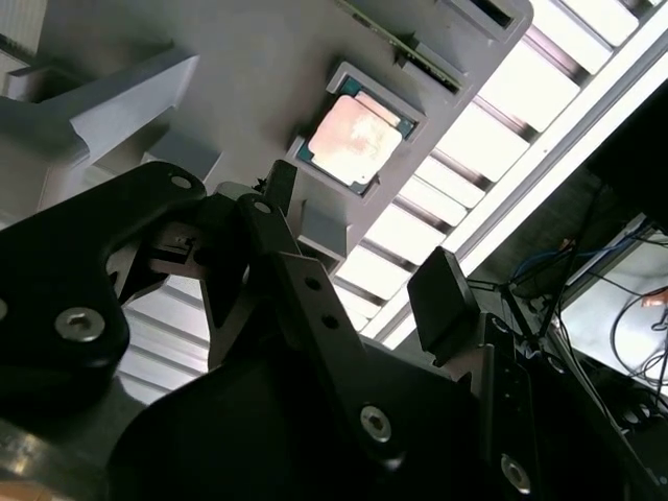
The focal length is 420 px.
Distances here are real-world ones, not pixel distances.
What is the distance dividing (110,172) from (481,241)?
0.843 feet

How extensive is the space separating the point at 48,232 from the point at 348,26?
19.2 centimetres

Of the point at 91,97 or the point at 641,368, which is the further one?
the point at 641,368

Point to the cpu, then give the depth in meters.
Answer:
(355, 139), 0.234 meters

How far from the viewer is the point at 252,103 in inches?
9.43

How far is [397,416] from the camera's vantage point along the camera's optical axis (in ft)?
0.219

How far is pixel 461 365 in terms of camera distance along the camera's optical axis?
0.108 meters

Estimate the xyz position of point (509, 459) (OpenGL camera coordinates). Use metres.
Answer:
(0.030, -0.035, -0.069)

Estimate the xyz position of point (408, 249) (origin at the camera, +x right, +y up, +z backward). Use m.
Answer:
(0.056, -0.001, -0.302)

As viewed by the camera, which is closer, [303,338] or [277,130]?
[303,338]

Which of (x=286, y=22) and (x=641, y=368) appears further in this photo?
(x=641, y=368)

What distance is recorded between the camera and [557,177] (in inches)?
10.57

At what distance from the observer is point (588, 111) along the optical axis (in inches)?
9.64

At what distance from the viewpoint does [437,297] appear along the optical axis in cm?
13.9

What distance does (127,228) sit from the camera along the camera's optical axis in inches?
3.26

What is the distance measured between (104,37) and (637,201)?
110.8 cm

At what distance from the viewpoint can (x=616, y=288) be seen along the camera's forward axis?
1205mm
